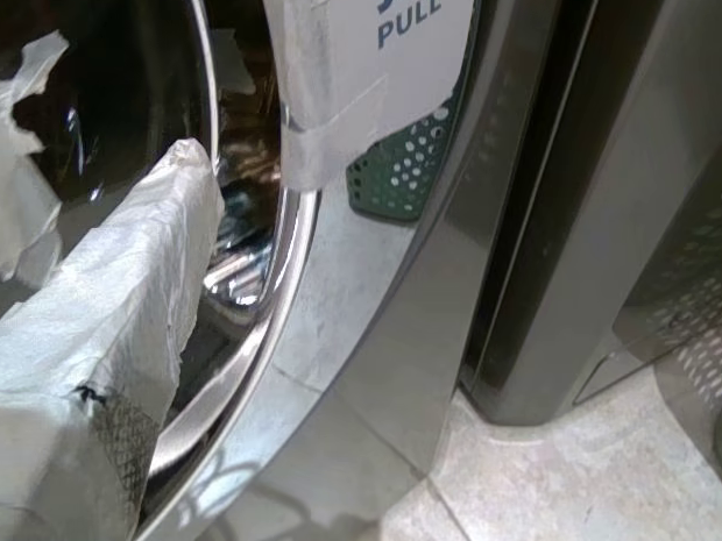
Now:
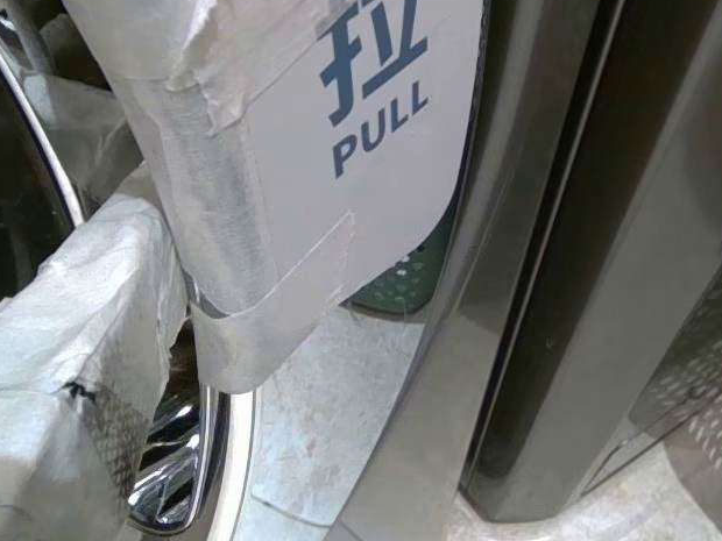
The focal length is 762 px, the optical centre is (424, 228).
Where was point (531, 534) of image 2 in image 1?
[526, 437]
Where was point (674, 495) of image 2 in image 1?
[659, 414]
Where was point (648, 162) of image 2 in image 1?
[619, 89]
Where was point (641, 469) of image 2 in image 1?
[630, 389]
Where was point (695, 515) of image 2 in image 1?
[676, 433]
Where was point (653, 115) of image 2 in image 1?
[622, 50]
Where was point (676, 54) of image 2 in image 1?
[638, 1]
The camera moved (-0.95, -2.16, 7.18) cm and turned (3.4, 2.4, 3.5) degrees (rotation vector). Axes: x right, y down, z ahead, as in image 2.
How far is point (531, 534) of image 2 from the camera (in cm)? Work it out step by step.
Match in image 1: (526, 437)
Lens distortion: small
With the camera's turn undone = (526, 437) rotated by (-3.4, -2.4, -3.5) degrees = (509, 479)
Shift in y = 479 - 534 = -55 px
Pixels from centre = 479 - 228 = 251 px
Depth = (focal length × move down - pixels from centre × move ahead) / shift = (762 × (-2.16) - 251 × 7.18) / (-55) = (-1645.92 - 1802.18) / (-55) = -3448.1 / (-55) = 62.7 cm
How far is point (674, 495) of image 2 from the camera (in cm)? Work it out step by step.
Match in image 1: (659, 414)
Lens distortion: small
With the camera's turn undone = (659, 414) rotated by (-3.4, -2.4, -3.5) degrees = (640, 446)
Shift in y = 446 - 495 = -49 px
Pixels from centre = 446 - 228 = 218 px
Depth = (focal length × move down - pixels from centre × move ahead) / shift = (762 × (-2.16) - 218 × 7.18) / (-49) = (-1645.92 - 1565.24) / (-49) = -3211.16 / (-49) = 65.5 cm
